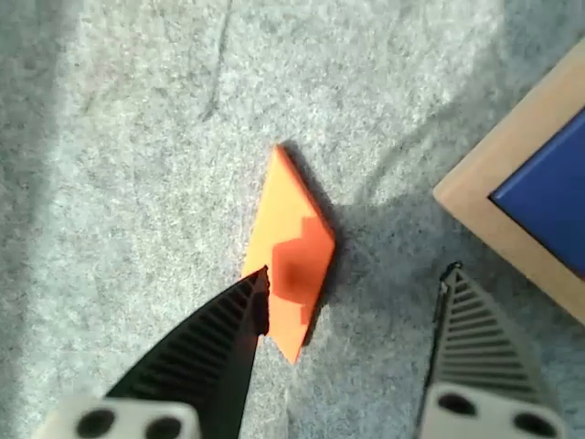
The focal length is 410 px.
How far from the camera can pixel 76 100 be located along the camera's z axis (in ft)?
0.401

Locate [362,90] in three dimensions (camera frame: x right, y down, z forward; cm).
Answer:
(1.9, -3.6, 11.4)

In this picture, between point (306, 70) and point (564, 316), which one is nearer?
point (306, 70)

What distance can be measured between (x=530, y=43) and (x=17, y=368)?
210mm

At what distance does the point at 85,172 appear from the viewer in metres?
0.131

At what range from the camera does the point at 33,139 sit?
12.8cm

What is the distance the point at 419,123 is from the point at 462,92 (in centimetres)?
1.3

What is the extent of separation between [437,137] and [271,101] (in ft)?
0.158

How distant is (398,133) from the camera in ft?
0.386

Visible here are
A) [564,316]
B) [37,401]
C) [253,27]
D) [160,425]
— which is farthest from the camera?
[37,401]

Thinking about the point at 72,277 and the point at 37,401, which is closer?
the point at 72,277

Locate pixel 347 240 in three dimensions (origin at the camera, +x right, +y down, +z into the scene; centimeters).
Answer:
(1.8, 0.6, 13.2)

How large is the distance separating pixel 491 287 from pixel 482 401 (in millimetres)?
69

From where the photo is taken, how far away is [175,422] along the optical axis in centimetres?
7.2

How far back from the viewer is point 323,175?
0.124 metres

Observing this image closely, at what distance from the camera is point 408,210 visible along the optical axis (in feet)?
0.415

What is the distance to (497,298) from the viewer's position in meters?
0.135

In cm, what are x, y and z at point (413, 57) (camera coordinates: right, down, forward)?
(3.2, -4.3, 11.0)

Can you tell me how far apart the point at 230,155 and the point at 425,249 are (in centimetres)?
6.7

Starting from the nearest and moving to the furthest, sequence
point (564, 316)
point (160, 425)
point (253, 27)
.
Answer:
point (160, 425)
point (253, 27)
point (564, 316)

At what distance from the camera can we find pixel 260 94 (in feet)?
0.384

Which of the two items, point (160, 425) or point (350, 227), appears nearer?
point (160, 425)
